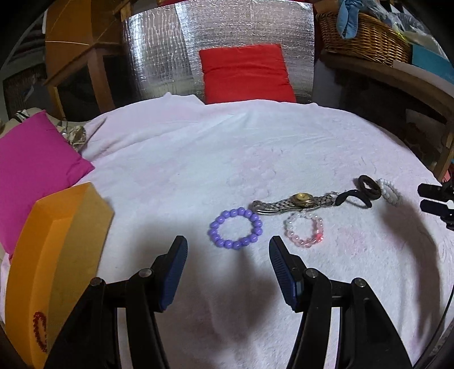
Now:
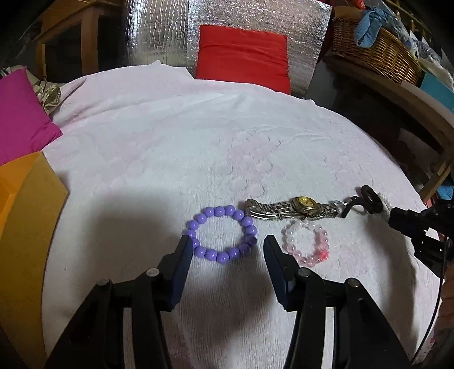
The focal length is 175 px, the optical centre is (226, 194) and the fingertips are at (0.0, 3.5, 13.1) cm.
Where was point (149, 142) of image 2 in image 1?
[174, 167]
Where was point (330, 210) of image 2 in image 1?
[325, 200]
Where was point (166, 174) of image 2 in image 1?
[192, 191]
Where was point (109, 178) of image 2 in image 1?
[146, 199]
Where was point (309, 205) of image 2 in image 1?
[305, 198]
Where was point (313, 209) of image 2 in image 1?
[309, 201]
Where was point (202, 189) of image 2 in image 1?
[220, 198]
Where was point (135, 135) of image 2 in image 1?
[162, 163]
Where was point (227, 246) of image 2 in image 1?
[241, 237]
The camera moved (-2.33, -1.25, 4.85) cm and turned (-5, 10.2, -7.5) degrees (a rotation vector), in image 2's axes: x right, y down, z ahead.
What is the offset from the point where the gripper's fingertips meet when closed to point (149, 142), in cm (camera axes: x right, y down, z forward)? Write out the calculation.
Match in image 1: (174, 167)
Lens distortion: too large to triangulate
Depth by eye ~ 21.7 cm
Right of the camera ~ -10.7 cm
Down from the camera ~ -7.3 cm
From the fingertips = (right, down, depth) - fingertips = (-10.7, -7.3, 21.7) - (0.0, 3.5, 13.1) = (-10.7, -10.8, 8.6) cm
If I closed now, would that point be between the fingertips? no
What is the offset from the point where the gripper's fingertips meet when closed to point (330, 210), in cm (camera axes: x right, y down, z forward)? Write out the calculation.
Match in image 1: (325, 200)
Lens distortion: large, but it has little effect on this depth
Without the rotation = (325, 200) rotated by (5, -10.2, 7.5) degrees = (287, 195)
Parallax in x = 287 - 330 = -43 px
Pixels from centre = 287 - 226 = 61 px
Depth = (focal length * move right - pixels from centre * move ahead) / parallax = (175 * (-2.33) - 61 * 4.85) / (-43) = (-407.75 - 295.85) / (-43) = -703.6 / (-43) = 16.4 cm
Right of the camera ~ 11.2 cm
Down from the camera ~ 1.7 cm
From the fingertips = (right, down, depth) - fingertips = (11.2, 1.7, 16.4) - (0.0, 3.5, 13.1) = (11.2, -1.8, 3.3) cm
If I closed now, would that point be between the fingertips? no
